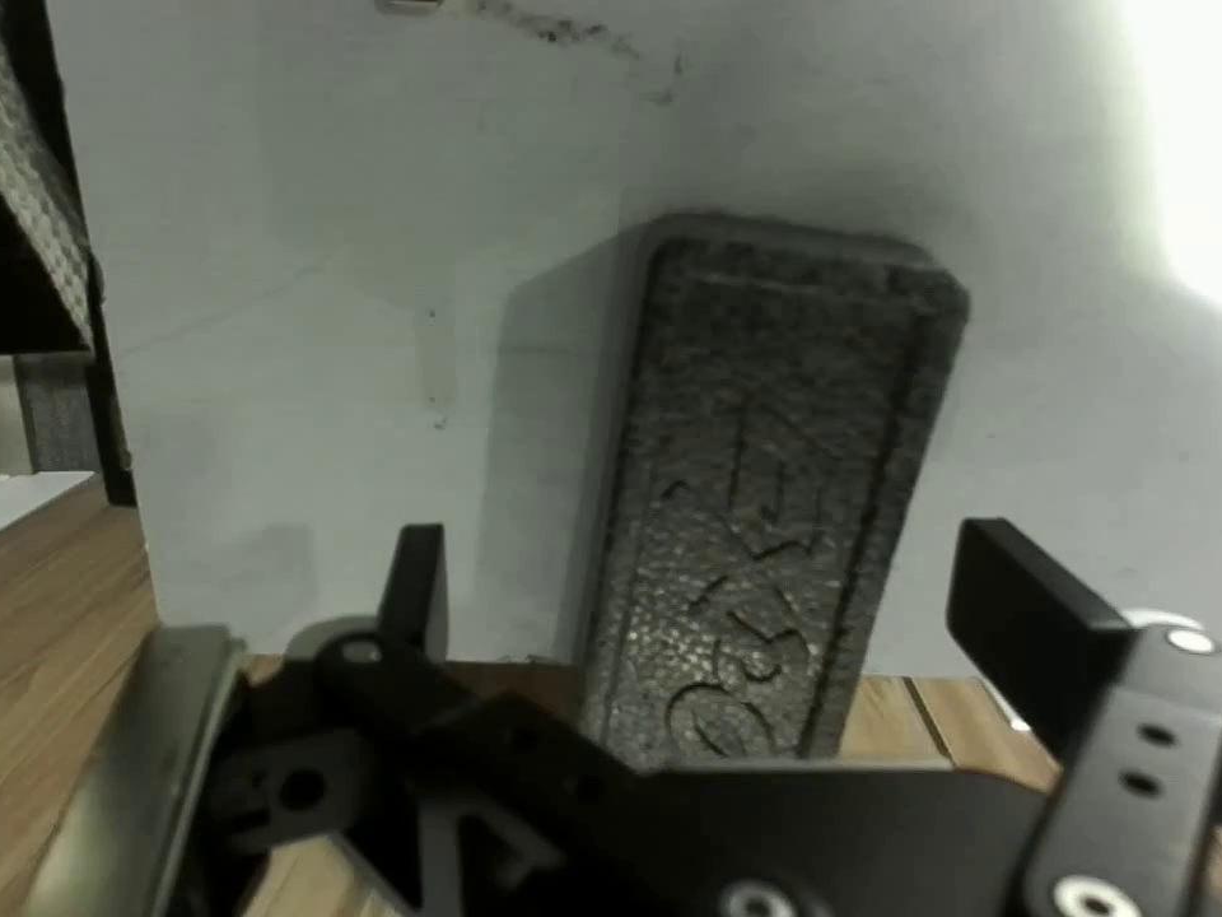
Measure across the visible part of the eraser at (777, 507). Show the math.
True size ≈ 5.2 cm
Endpoints: (610, 474), (898, 532)
Size in the image = sqrt((898 - 610)^2 + (532 - 474)^2) = 294 px
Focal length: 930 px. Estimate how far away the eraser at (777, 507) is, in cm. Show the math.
Distance = focal length * true size / size in the image = 930 * 5.2 / 294 = 16.4 cm
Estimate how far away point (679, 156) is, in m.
0.177
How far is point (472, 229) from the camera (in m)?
0.185
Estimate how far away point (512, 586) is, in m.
0.207
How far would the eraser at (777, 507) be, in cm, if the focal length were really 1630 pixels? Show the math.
Distance = focal length * true size / size in the image = 1630 * 5.2 / 294 = 28.8 cm
